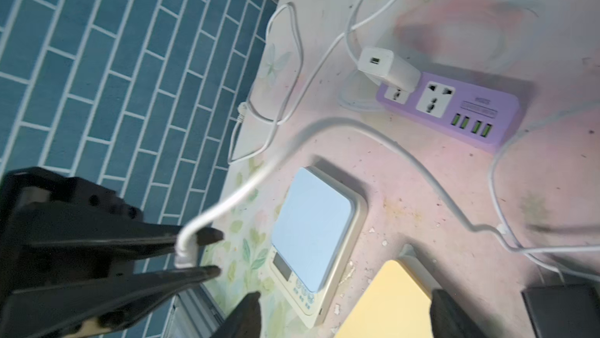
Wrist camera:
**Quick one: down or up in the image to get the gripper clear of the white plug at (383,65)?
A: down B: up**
A

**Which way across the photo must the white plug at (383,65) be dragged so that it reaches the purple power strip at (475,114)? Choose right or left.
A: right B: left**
A

